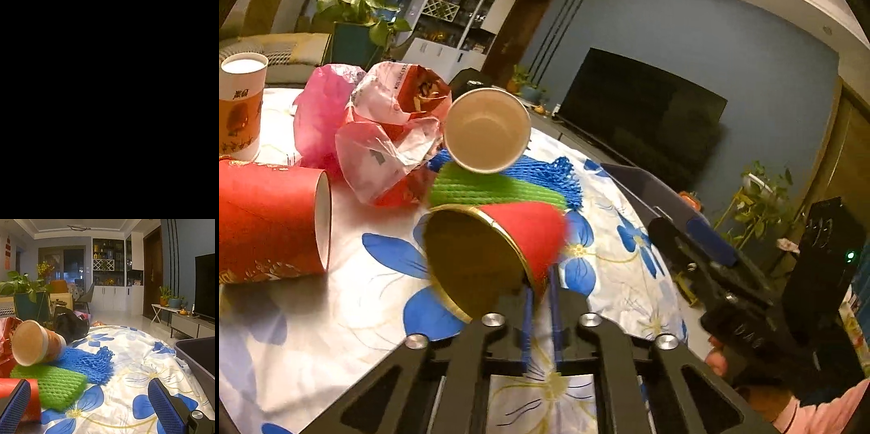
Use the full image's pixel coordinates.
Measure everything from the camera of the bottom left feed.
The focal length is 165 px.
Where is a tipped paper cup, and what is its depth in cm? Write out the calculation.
Location: (36, 343)
Endpoints: (25, 366), (46, 328)
Size in the image = sqrt((46 - 25)^2 + (366 - 328)^2) = 43 px
Real size: about 6.8 cm
Distance = focal length * real size / size in the image = 165 * 6.8 / 43 = 26.1 cm
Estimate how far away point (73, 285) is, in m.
3.586
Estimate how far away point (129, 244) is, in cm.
431.4
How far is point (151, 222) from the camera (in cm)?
302.7
